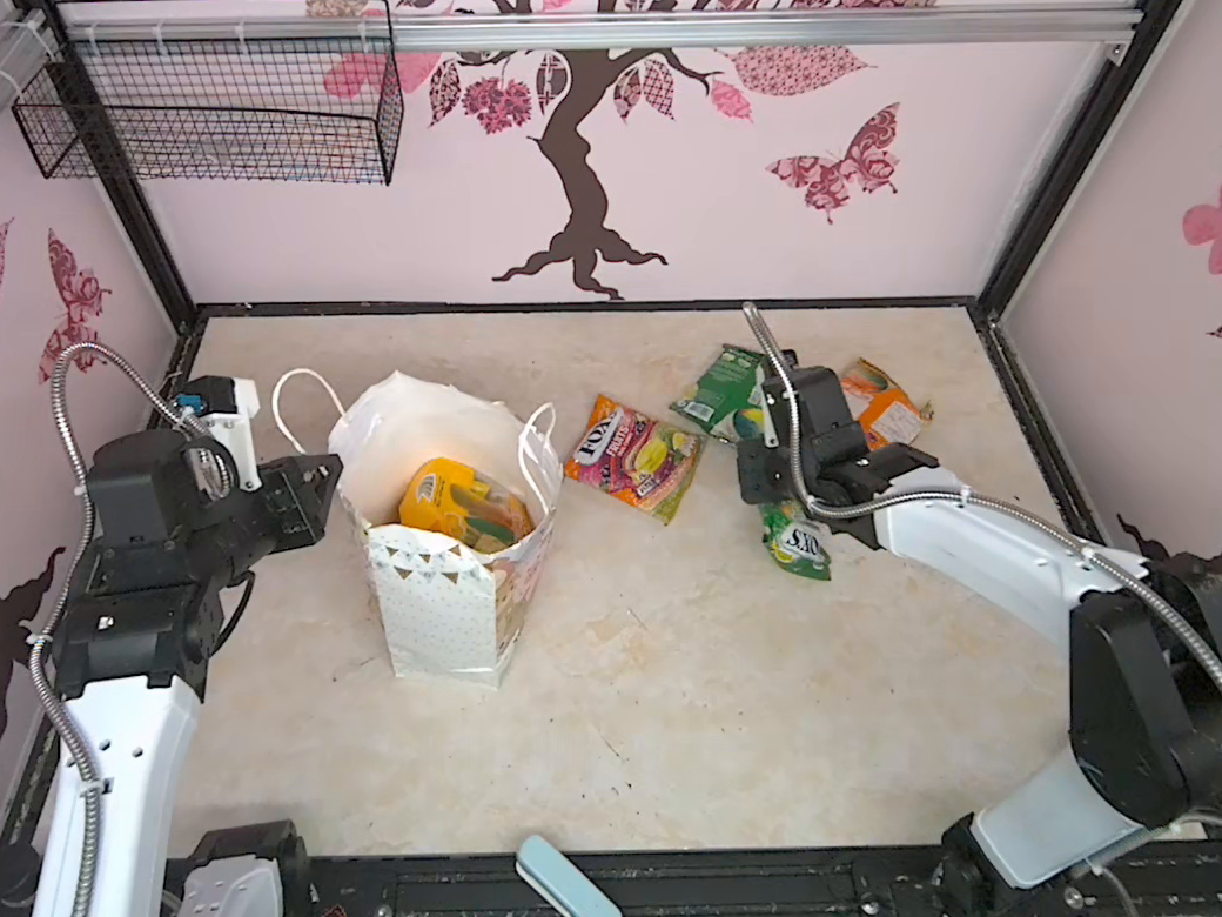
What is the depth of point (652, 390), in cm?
113.5
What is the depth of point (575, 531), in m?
1.01
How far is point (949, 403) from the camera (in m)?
1.11
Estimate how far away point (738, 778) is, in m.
0.83
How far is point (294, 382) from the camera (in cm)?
69.5
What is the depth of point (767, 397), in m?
0.74
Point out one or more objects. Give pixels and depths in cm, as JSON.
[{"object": "black wire basket", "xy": [314, 81], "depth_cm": 95.6}]
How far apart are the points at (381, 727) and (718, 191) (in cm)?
78.5
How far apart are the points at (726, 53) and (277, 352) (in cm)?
70.4
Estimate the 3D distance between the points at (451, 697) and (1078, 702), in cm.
58.4
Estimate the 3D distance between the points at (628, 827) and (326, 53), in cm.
85.6
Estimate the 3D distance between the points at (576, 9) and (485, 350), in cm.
45.9
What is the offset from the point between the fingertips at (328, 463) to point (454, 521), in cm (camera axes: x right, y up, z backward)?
9.6, -6.9, -12.0
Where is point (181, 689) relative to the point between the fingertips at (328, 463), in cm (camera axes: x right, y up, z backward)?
-1.8, -10.8, 25.2
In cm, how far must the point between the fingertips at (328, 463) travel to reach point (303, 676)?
29.4
